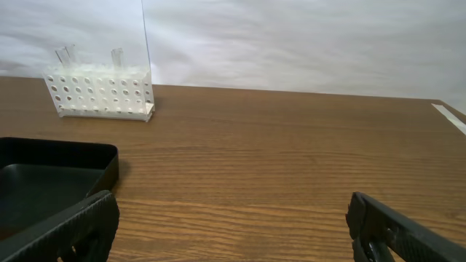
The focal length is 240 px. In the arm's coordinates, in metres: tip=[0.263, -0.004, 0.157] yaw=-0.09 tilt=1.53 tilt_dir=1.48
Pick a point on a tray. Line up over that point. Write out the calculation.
Tray: pixel (44, 185)
Where the gripper would land: below the picture
Error right in the picture ≈ -0.251 m
Error up in the picture ≈ 0.163 m
Picture right, in the arm's axes = (cos(yaw), sin(yaw)) = (cos(-0.09), sin(-0.09)) = (0.996, -0.090)
Picture up, in the arm's axes = (-sin(yaw), cos(yaw)) = (0.090, 0.996)
Move = error right * picture right + error up * picture up = -0.251 * (0.996, -0.090) + 0.163 * (0.090, 0.996) = (-0.235, 0.185) m
New position = tip + move = (0.263, -0.004) + (-0.235, 0.185) = (0.028, 0.181) m
Distance to move = sqrt((-0.235)^2 + 0.185^2) = 0.299 m
Lined up before moving (within 0.02 m)? 0.299 >= 0.02, so no
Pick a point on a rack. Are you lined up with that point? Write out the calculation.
Rack: pixel (100, 92)
Where the gripper would land: below the picture
Error right in the picture ≈ -0.252 m
Error up in the picture ≈ 0.350 m
Picture right, in the arm's axes = (cos(yaw), sin(yaw)) = (cos(-0.09), sin(-0.09)) = (0.996, -0.090)
Picture up, in the arm's axes = (-sin(yaw), cos(yaw)) = (0.090, 0.996)
Move = error right * picture right + error up * picture up = -0.252 * (0.996, -0.090) + 0.350 * (0.090, 0.996) = (-0.219, 0.371) m
New position = tip + move = (0.263, -0.004) + (-0.219, 0.371) = (0.044, 0.367) m
Distance to move = sqrt((-0.219)^2 + 0.371^2) = 0.431 m
Lined up (within 0.02 m)? 0.431 >= 0.02, so no
